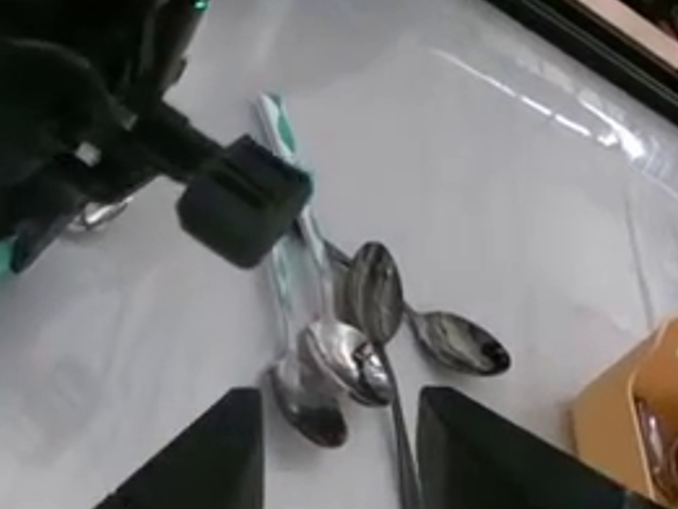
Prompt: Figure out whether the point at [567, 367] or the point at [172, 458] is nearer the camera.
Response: point at [172, 458]

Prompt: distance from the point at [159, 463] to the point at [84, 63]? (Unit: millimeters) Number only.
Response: 187

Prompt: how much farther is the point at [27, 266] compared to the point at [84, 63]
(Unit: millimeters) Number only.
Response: 104

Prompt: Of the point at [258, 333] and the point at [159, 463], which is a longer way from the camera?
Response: point at [258, 333]

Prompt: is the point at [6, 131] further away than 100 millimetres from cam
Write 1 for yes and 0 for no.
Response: 1

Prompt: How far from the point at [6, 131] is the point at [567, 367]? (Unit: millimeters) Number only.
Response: 401

